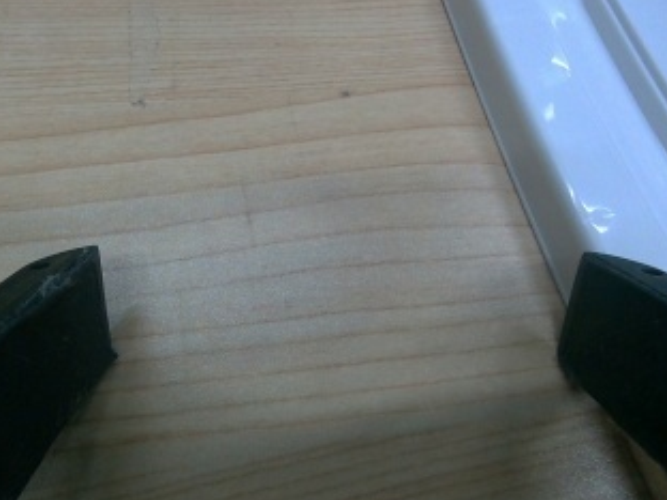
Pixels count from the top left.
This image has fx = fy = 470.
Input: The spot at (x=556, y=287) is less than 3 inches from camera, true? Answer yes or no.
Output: No
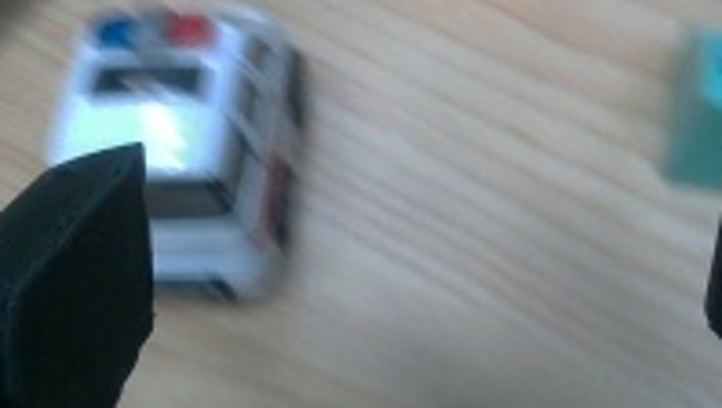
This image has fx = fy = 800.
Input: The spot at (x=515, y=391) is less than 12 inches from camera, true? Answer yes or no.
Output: Yes
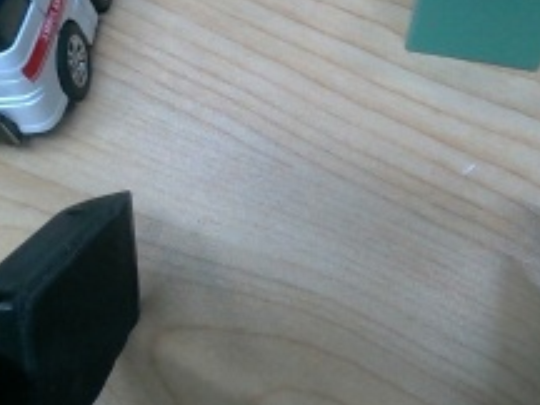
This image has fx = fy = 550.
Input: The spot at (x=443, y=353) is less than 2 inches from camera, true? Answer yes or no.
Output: No
